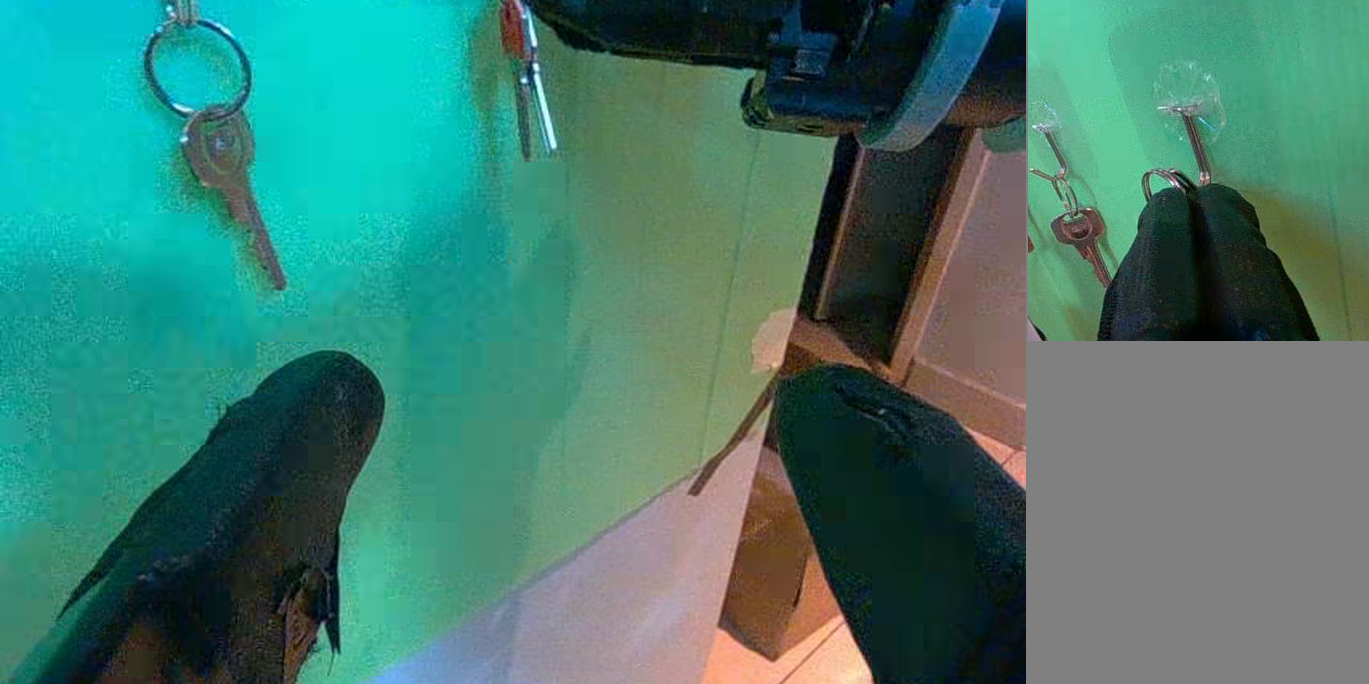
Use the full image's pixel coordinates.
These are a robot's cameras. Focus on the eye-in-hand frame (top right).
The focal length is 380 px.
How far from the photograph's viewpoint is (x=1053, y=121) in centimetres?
16.1

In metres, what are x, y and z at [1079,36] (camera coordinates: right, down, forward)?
(-0.040, -0.045, 0.122)

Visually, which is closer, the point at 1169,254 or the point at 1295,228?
the point at 1169,254

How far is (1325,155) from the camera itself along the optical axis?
0.303ft

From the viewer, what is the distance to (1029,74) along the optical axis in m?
0.154

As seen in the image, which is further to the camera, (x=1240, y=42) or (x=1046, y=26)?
(x=1046, y=26)

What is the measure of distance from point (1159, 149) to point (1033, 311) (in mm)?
416

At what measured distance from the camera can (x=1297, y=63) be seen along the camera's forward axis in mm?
86

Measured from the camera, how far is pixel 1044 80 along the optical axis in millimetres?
149

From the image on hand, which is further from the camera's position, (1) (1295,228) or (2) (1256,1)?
(1) (1295,228)

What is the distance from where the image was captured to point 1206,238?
79 millimetres

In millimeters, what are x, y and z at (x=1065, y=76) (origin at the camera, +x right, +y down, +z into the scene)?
(-51, -36, 139)

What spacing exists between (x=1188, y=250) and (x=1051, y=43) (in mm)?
102

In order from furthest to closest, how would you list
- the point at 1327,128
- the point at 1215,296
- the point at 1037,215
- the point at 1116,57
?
the point at 1037,215
the point at 1116,57
the point at 1327,128
the point at 1215,296

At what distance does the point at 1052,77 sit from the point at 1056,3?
0.106 feet

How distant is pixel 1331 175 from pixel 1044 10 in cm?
10.8

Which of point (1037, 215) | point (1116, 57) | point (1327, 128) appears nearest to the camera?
point (1327, 128)

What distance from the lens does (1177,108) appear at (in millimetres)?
111

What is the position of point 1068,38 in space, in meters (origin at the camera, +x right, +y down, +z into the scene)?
(-0.045, -0.046, 0.126)

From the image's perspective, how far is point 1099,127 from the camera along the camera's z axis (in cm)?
14.2

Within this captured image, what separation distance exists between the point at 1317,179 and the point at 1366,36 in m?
0.035

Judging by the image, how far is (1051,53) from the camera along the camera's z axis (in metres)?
0.137
